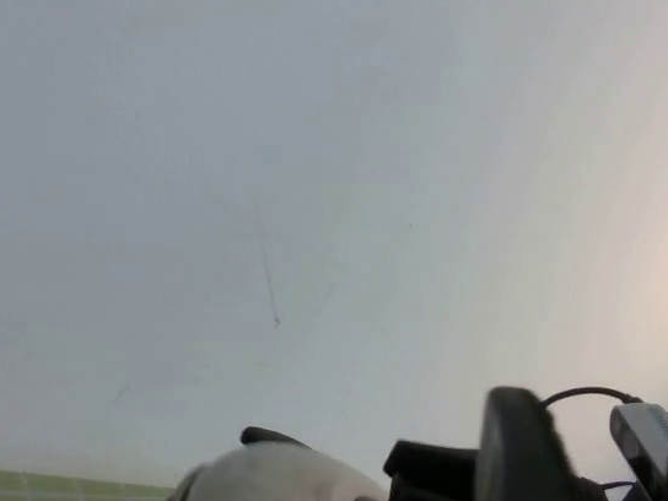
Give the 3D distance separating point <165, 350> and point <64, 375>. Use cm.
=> 7.9 cm
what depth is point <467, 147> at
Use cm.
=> 66.2 cm
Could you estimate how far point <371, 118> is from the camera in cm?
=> 59.7 cm
